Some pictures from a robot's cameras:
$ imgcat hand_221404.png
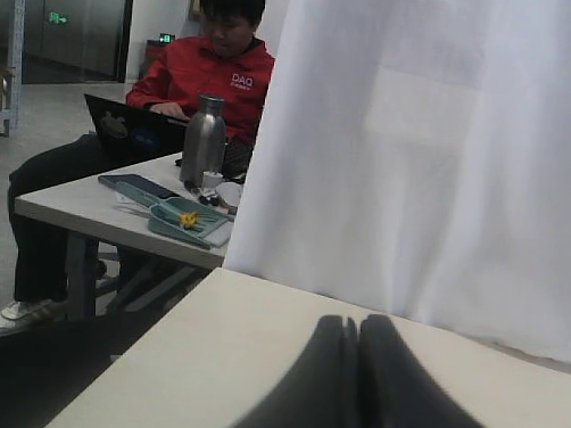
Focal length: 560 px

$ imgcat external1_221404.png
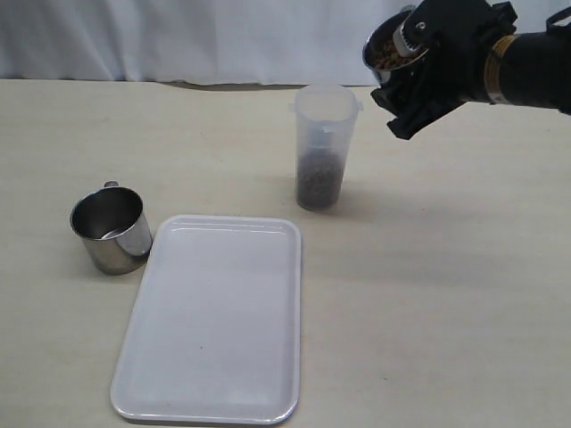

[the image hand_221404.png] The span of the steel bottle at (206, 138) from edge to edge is 7.0 centimeters.
